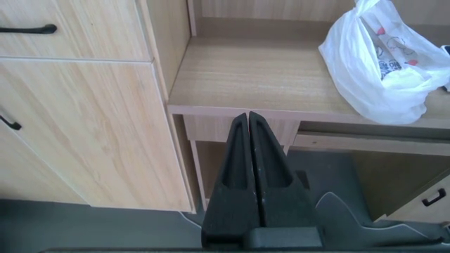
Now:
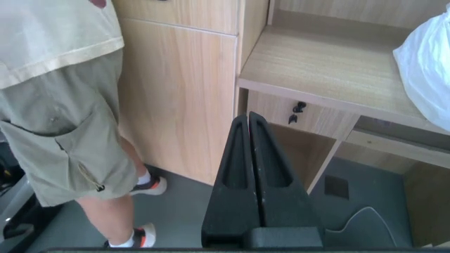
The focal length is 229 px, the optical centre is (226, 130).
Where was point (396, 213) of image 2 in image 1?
[352, 192]
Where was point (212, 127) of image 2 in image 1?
[154, 157]
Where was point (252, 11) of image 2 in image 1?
[166, 30]
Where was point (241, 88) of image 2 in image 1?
[174, 115]
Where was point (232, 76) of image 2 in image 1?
[159, 103]
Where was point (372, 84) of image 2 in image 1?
[305, 86]
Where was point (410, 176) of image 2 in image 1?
[357, 154]
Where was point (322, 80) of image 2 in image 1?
[257, 90]
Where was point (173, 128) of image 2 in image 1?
[111, 166]
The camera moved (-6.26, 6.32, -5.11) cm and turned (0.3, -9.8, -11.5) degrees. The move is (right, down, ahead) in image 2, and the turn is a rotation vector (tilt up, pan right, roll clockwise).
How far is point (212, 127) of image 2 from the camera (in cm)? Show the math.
Match in image 1: (154, 157)
Lens distortion: small
Without the rotation = (154, 157) rotated by (-0.3, 9.8, 11.5) degrees = (191, 147)
Disparity in x = 191 - 212 = -21 px
Pixels from centre = 191 - 226 = -35 px
Depth = (focal length * move right - pixels from centre * move ahead) / disparity = (229 * (-6.26) - (-35) * (-5.11)) / (-21) = (-1433.54 - 178.85) / (-21) = -1612.39 / (-21) = 76.8 cm
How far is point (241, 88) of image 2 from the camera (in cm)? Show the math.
Match in image 1: (174, 115)
Lens distortion: small
Without the rotation = (174, 115) rotated by (-0.3, 9.8, 11.5) degrees = (218, 111)
Disparity in x = 218 - 241 = -23 px
Pixels from centre = 218 - 226 = -8 px
Depth = (focal length * move right - pixels from centre * move ahead) / disparity = (229 * (-6.26) - (-8) * (-5.11)) / (-23) = (-1433.54 - 40.88) / (-23) = -1474.42 / (-23) = 64.1 cm
